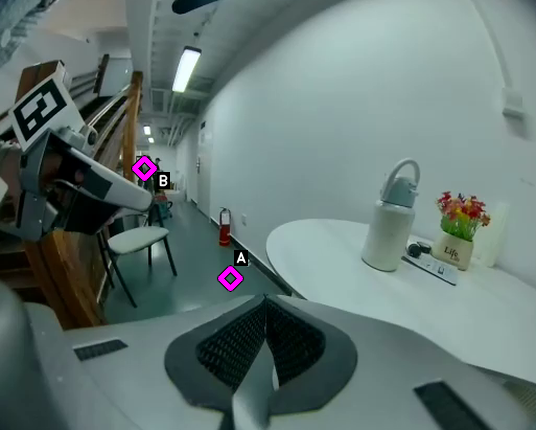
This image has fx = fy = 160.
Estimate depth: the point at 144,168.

Approx. 401 centimetres

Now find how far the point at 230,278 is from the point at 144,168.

Approx. 480 centimetres

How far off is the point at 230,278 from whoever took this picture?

Approx. 130 centimetres

